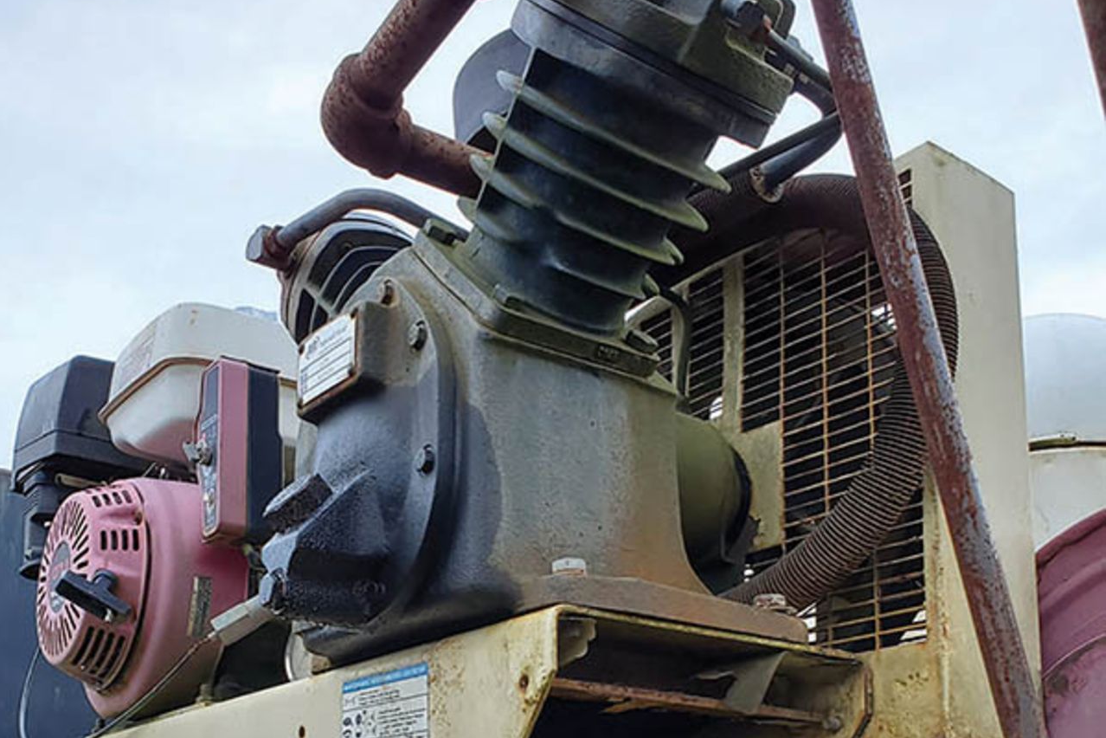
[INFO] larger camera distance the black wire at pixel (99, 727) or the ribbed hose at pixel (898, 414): black wire
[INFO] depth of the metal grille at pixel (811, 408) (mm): 2045
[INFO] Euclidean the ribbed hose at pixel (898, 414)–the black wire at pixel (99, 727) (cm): 108.7
